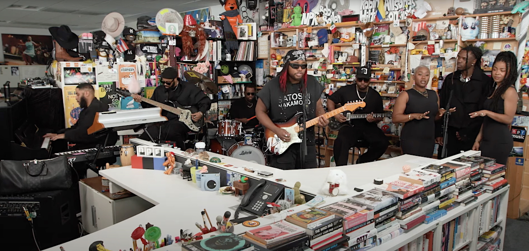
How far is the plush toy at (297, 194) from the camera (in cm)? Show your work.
Edge pixels: (297, 181), (300, 204)
True size parallel to the image plane: about 13.9 cm
Apparent size = sqrt((300 - 297)^2 + (204 - 181)^2) = 23 px
Focal length: about 380 px
Depth = focal length * true size / apparent size = 380 * 13.9 / 23 = 229.7 cm
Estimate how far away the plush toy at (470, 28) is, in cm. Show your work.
Edge pixels: (469, 17), (469, 39)
True size parallel to the image plane: about 28.2 cm
Apparent size = 39 - 17 = 22 px
Depth = focal length * true size / apparent size = 380 * 28.2 / 22 = 487.1 cm
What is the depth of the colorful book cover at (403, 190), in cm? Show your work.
Edge pixels: (377, 187), (423, 189)
True size parallel to the image plane: about 26.7 cm
Apparent size = sqrt((423 - 377)^2 + (189 - 187)^2) = 46 px
Depth = focal length * true size / apparent size = 380 * 26.7 / 46 = 220.6 cm
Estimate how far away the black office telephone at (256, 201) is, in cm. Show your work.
Edge pixels: (271, 181), (236, 218)
True size parallel to the image plane: about 31.4 cm
Apparent size = sqrt((271 - 236)^2 + (218 - 181)^2) = 51 px
Depth = focal length * true size / apparent size = 380 * 31.4 / 51 = 234.0 cm
